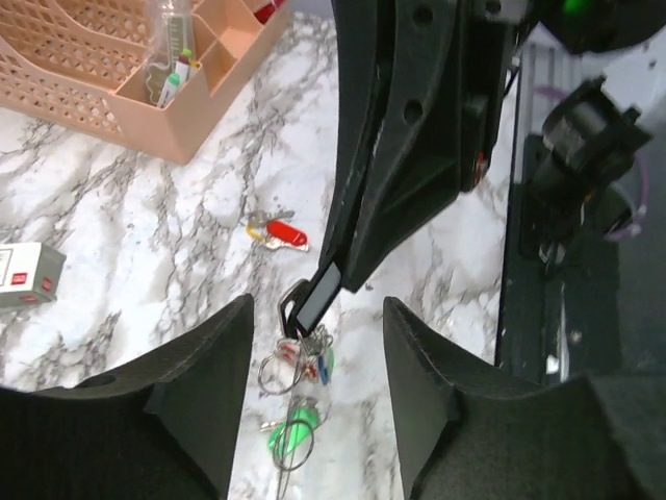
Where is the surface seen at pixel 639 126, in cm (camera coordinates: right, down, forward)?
(27.7, -11.7, 36.8)

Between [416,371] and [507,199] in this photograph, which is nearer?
[416,371]

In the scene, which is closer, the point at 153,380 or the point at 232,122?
the point at 153,380

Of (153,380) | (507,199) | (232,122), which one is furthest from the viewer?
(232,122)

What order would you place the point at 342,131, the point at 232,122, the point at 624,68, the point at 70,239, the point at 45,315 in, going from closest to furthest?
the point at 342,131 < the point at 624,68 < the point at 45,315 < the point at 70,239 < the point at 232,122

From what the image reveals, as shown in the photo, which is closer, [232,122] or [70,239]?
[70,239]

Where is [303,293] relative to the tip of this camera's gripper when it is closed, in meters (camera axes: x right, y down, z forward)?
(-0.007, -0.003, 0.025)

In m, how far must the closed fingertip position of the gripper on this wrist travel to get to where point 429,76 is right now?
0.095

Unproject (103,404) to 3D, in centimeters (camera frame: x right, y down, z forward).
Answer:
(-3.0, 1.9, 5.2)

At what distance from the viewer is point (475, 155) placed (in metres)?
0.192

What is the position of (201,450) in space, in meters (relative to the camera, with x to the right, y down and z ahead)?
(-0.029, 0.042, 0.088)

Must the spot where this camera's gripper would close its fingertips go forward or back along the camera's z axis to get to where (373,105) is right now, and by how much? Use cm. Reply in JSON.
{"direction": "forward", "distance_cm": 2.1}

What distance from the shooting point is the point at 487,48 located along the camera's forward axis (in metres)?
0.164

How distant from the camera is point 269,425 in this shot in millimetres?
366

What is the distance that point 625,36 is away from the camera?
22.6cm

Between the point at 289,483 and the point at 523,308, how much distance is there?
0.957 ft

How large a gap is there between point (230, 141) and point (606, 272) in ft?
1.570

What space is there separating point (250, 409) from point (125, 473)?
0.332 metres

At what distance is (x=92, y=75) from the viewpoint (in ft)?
1.790

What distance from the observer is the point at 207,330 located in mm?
109

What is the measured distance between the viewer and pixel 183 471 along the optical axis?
0.078m

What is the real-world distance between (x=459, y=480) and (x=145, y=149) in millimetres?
533

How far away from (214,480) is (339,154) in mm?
134

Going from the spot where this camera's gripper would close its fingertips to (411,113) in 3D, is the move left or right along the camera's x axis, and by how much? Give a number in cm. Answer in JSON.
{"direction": "right", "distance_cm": 3.7}

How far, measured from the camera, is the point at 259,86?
57.8 centimetres

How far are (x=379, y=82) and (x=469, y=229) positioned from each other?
34.5 cm

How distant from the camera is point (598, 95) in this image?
381 mm
